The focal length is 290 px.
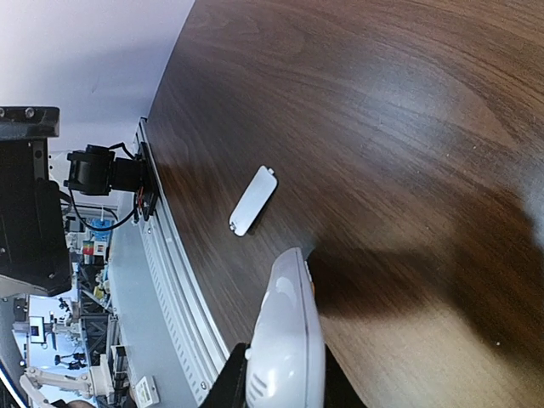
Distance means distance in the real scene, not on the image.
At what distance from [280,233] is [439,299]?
0.412 ft

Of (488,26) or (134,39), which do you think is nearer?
(488,26)

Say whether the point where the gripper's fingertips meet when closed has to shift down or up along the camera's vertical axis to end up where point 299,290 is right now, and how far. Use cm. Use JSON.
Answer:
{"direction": "up", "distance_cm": 2.4}

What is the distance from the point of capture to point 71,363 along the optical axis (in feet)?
8.147

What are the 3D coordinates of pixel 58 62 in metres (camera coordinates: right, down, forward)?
(-0.480, -0.308, 0.457)

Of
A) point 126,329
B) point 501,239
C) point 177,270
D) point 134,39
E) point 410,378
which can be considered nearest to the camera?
point 501,239

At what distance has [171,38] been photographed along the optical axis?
55.0 cm

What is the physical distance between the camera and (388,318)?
0.143m

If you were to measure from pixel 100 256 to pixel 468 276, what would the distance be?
1.074 meters

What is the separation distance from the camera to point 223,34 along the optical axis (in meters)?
0.346

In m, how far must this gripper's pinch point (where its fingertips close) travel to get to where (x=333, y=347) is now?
0.092

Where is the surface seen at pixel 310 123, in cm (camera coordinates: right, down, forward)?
(2.5, -5.7, 20.4)

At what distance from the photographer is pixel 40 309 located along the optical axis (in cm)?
250.6

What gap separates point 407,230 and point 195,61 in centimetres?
41.0

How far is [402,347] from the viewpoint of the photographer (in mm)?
133

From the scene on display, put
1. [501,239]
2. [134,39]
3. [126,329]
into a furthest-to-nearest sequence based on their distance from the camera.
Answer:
1. [126,329]
2. [134,39]
3. [501,239]

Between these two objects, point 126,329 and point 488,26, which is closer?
point 488,26

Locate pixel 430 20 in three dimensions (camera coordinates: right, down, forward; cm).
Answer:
(9.3, -10.9, 13.2)

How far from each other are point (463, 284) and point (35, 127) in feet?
0.831

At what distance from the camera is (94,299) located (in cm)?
295.5

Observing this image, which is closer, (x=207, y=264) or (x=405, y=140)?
(x=405, y=140)

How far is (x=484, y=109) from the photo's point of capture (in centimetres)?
11.2

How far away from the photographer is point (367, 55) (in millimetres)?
168

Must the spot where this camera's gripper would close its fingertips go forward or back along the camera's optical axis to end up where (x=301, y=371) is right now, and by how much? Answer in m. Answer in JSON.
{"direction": "back", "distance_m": 0.038}

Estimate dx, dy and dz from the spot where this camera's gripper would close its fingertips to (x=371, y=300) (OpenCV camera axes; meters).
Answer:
(0.053, 0.002, 0.060)

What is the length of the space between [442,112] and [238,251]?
0.200m

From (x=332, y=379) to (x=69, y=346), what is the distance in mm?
3759
